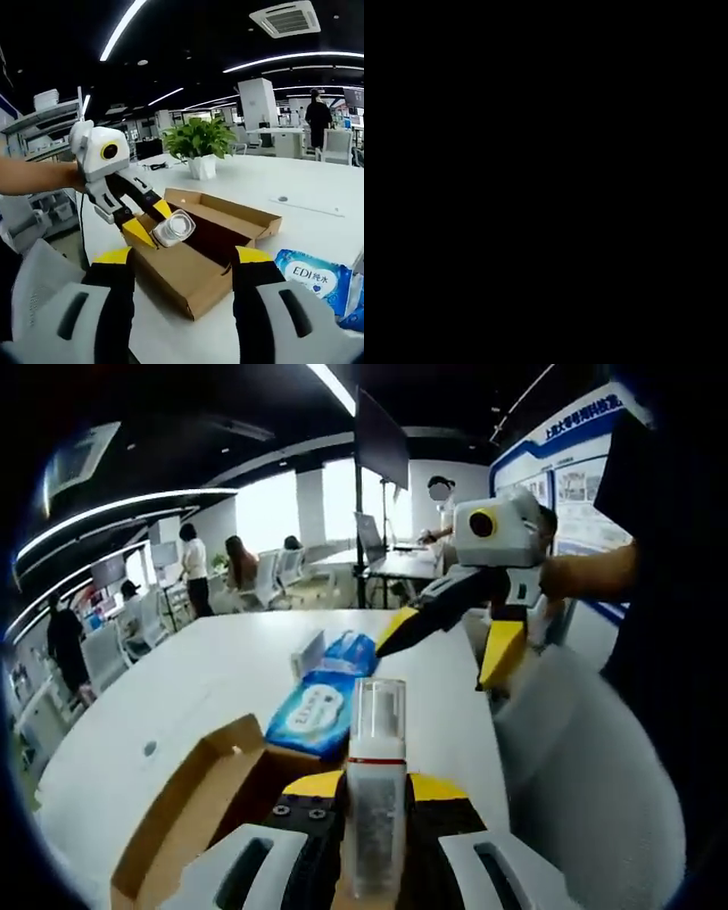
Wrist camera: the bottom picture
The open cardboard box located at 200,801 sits two hundred sixteen millimetres from the camera.
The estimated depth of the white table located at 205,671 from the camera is four hundred ninety-six millimetres.
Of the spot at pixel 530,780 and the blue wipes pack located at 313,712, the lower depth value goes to the spot at pixel 530,780.
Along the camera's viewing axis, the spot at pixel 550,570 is one hundred ninety-eight millimetres out.
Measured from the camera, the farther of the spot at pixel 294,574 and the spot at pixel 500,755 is the spot at pixel 294,574.
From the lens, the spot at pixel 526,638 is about one hundred forty millimetres away.
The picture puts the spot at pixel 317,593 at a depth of three thousand four hundred eighty-five millimetres.
